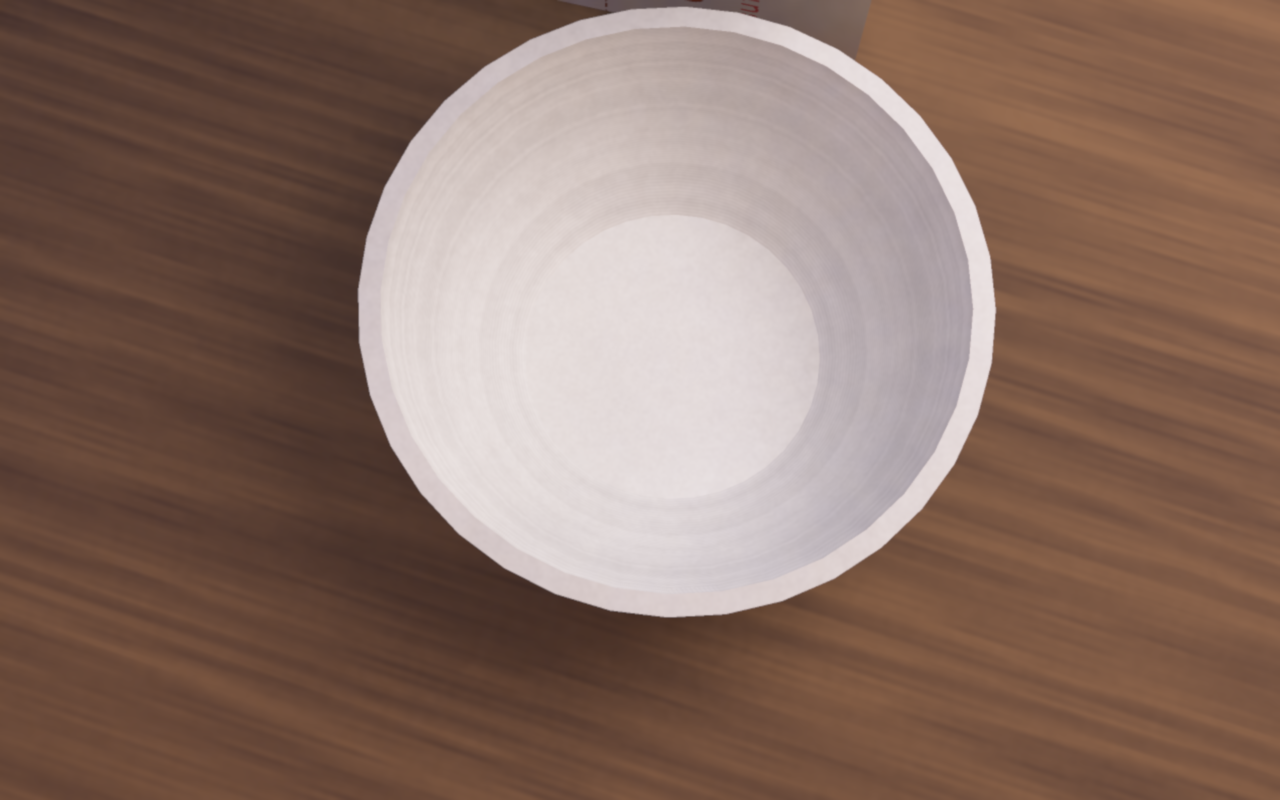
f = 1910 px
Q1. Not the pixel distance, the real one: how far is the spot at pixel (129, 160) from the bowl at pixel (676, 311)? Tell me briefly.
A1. I get 8.8 cm.

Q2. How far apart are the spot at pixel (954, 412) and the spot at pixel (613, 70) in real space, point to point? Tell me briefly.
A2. Approximately 7.0 cm.

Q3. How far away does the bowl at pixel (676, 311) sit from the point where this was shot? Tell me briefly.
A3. 28.7 cm or so.

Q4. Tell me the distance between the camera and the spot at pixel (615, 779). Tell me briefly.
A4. I'd say 27.4 cm.

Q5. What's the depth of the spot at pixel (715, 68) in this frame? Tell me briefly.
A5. That's 27.5 cm.

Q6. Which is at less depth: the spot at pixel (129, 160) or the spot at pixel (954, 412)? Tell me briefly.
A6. Pretty sure it's the spot at pixel (954, 412).

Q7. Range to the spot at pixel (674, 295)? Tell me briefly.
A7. Approximately 28.7 cm.

